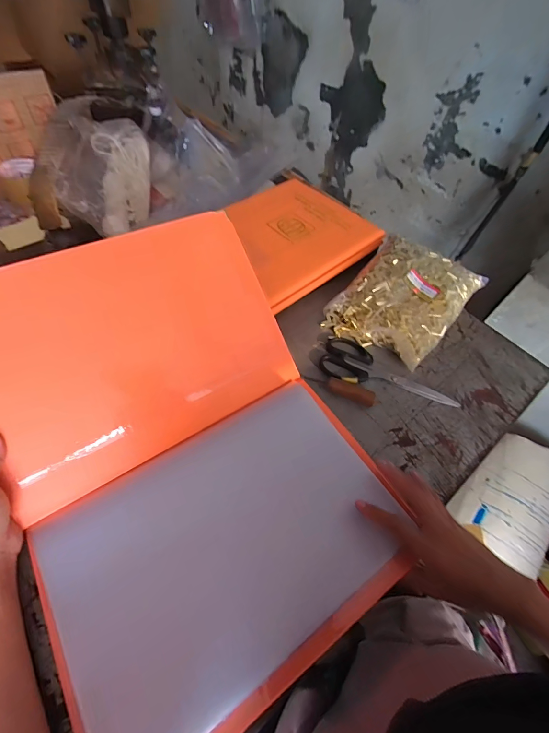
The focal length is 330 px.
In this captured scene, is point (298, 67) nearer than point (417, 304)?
No

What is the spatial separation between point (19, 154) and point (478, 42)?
1.02 metres

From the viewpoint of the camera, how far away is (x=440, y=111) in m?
0.87

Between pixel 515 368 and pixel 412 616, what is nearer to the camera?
pixel 412 616

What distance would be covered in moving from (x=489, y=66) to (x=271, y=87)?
0.88 m

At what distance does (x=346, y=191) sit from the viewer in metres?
1.25

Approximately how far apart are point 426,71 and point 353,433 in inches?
40.05

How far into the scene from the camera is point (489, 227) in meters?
0.80

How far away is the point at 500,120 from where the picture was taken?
776mm

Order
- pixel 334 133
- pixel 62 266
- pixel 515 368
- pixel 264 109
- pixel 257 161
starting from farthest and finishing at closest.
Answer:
pixel 264 109, pixel 334 133, pixel 257 161, pixel 515 368, pixel 62 266

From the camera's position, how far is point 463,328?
53.3 centimetres

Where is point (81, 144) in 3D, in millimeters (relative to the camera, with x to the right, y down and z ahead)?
(-315, -361, 533)

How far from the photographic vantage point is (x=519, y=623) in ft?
0.93

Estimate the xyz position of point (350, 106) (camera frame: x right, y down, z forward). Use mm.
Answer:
(250, -853, 1076)

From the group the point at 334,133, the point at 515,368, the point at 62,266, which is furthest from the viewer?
the point at 334,133

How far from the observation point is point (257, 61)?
50.98 inches

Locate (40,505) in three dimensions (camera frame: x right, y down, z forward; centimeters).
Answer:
(-24.1, 14.3, 33.7)

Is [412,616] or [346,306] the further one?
[346,306]

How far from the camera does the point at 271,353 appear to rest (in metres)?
0.44

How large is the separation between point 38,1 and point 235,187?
1.799 feet

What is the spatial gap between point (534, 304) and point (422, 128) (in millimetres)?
607

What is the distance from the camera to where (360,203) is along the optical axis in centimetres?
121.9

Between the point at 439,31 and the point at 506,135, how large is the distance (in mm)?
312
